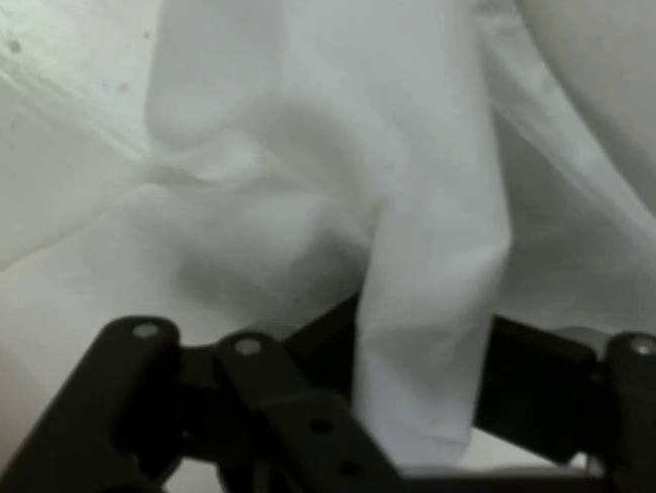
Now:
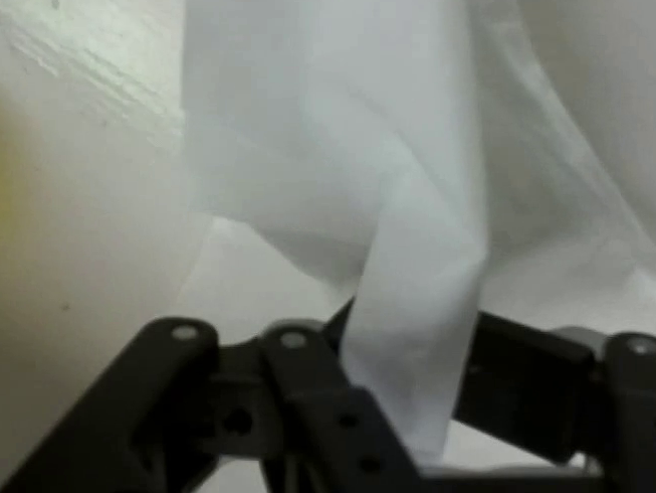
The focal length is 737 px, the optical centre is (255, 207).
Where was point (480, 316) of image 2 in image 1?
moved
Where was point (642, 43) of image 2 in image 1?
out of view
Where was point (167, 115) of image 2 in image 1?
out of view
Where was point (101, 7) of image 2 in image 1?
out of view
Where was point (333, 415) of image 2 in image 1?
on the gripper
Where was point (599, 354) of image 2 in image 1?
on the gripper
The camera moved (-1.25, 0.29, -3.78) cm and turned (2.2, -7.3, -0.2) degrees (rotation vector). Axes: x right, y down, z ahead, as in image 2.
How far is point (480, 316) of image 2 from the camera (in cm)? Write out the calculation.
Same point in image 1: it moved, so can't triangulate
Estimated depth: about 13.5 cm
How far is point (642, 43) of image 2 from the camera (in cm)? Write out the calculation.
Same point in image 1: out of view, so can't triangulate
Estimated depth: about 16.3 cm
